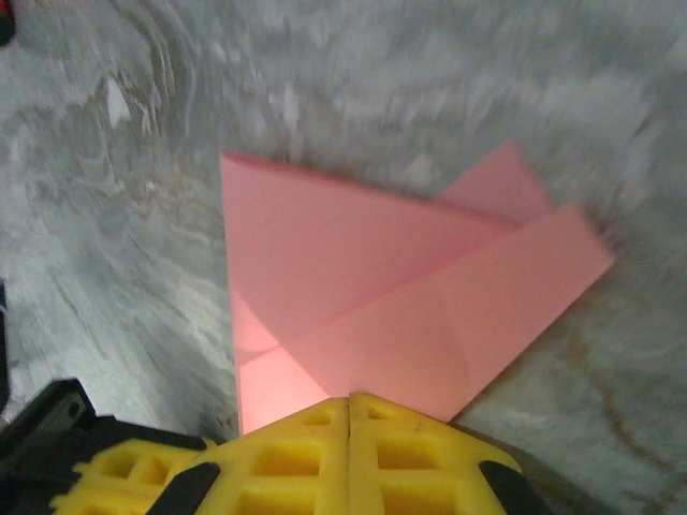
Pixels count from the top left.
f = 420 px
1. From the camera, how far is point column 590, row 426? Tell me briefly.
Approximately 6.2 cm.
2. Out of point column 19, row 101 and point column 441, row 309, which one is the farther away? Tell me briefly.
Probably point column 19, row 101.
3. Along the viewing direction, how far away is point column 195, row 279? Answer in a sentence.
The depth is 14.5 cm.
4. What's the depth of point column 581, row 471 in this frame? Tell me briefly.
Roughly 6.4 cm from the viewpoint.
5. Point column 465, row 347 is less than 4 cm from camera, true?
No.
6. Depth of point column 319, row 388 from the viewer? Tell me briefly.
10.3 cm, roughly.
